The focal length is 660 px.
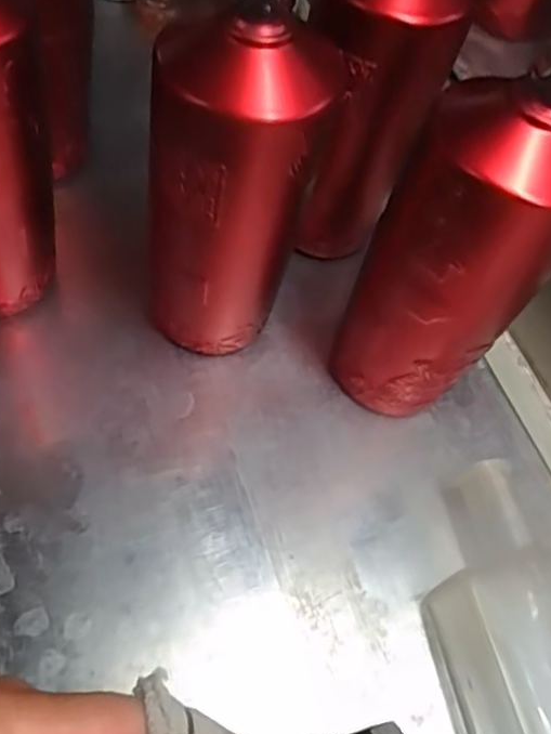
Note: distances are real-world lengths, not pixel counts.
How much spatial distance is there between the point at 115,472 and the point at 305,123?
0.671 feet

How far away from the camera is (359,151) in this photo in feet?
1.356

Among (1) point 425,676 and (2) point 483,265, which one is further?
(1) point 425,676

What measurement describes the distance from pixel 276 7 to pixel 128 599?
0.907 feet

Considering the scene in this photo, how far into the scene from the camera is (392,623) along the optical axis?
34.8cm

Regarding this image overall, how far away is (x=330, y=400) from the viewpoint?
16.31 inches

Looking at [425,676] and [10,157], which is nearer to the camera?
[10,157]

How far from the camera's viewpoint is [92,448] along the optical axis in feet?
1.185

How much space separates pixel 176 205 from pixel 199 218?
1.5 cm

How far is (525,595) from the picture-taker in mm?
313

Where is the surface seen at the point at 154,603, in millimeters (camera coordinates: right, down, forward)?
(-60, 117, 328)

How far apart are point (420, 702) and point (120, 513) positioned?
173mm

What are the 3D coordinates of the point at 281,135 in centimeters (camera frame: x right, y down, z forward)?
(0.2, -9.6, 27.6)

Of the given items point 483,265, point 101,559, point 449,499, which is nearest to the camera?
point 483,265

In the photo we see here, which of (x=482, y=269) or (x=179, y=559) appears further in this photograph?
(x=179, y=559)

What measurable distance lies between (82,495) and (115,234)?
0.194 meters

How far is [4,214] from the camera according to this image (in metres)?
0.328

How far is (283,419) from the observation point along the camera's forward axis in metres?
0.399

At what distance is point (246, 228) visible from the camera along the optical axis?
0.320 meters

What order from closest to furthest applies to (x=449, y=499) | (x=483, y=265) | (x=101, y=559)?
(x=483, y=265) → (x=101, y=559) → (x=449, y=499)

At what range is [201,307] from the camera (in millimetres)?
369

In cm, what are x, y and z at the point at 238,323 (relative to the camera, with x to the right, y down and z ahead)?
(-2.2, -2.6, 38.6)

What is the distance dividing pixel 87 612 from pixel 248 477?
109 millimetres
